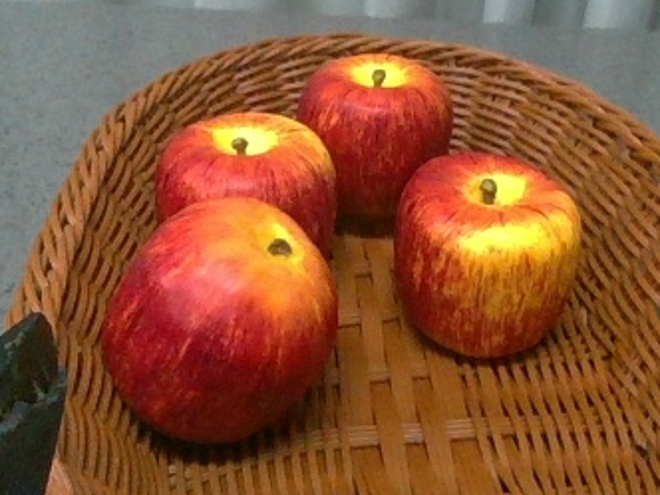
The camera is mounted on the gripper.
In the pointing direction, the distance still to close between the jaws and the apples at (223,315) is 92 millimetres.
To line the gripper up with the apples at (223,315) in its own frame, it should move 31 millimetres left and 79 millimetres down.
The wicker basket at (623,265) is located 246 millimetres from the end effector's fingertips.
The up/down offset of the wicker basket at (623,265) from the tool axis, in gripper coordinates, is 126 millimetres down.
